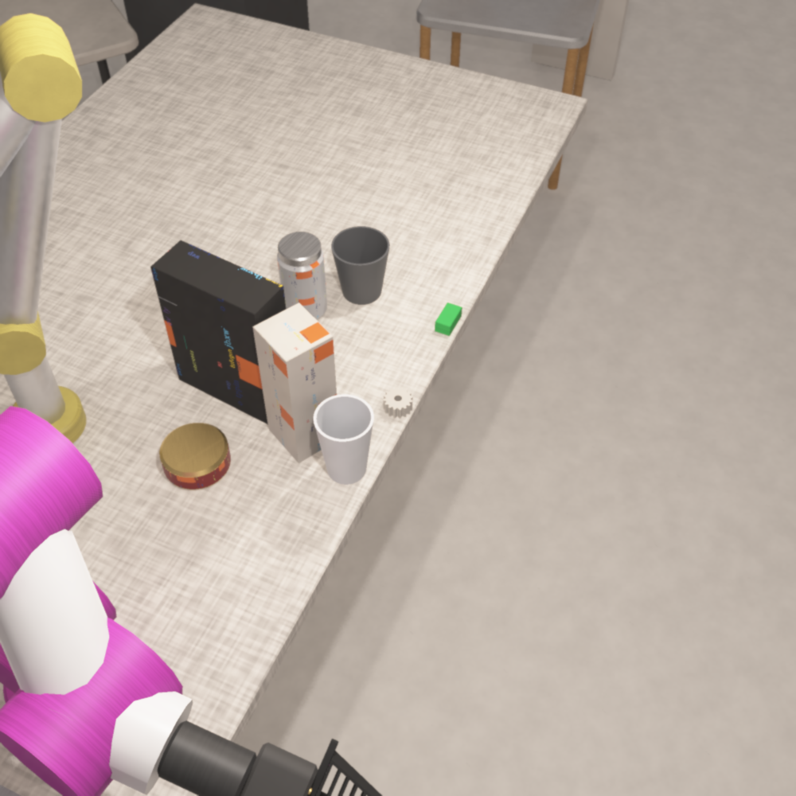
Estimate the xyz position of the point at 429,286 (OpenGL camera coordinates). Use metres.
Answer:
(0.046, 0.164, -1.459)

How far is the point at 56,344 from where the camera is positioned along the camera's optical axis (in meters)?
1.382

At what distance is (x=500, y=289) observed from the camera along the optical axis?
250.8cm

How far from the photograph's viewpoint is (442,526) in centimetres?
205.3

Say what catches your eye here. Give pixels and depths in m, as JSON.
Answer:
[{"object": "cup", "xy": [345, 425], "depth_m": 1.223}, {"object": "can", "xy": [195, 455], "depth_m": 1.215}]

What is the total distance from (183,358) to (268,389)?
0.157 m

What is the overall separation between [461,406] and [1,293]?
132.1cm

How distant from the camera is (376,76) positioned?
1.817 meters

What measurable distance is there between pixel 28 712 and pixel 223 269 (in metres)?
0.603

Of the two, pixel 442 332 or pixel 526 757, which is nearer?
pixel 442 332

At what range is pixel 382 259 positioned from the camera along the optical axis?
4.496ft

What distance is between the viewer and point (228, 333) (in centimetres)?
119.0

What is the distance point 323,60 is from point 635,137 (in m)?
1.375

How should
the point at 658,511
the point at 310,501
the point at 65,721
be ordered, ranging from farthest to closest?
the point at 658,511 → the point at 310,501 → the point at 65,721

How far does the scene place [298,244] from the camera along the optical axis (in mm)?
1334

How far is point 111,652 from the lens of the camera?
0.744 metres

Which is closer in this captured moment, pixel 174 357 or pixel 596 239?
pixel 174 357

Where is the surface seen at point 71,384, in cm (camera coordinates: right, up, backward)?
(-44.2, 1.9, -133.5)
